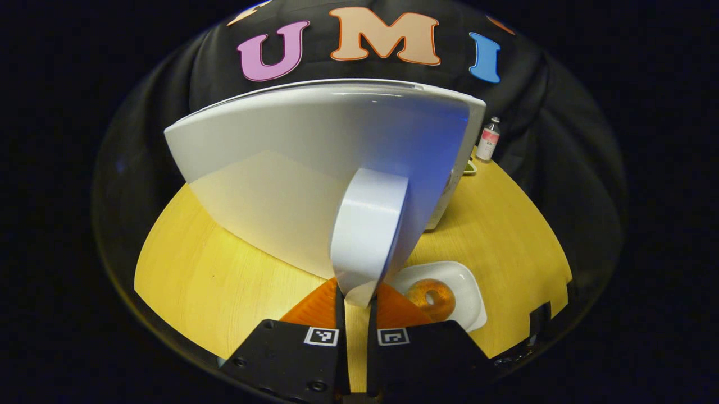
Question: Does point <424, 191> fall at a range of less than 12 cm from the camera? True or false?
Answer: true

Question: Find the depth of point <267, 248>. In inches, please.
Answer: about 7.9 in

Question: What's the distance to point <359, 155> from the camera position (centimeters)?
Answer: about 7.2 cm

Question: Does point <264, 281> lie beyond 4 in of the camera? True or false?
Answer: true

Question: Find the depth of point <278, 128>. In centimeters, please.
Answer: about 7.3 cm

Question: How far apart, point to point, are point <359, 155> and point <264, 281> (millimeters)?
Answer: about 249 mm

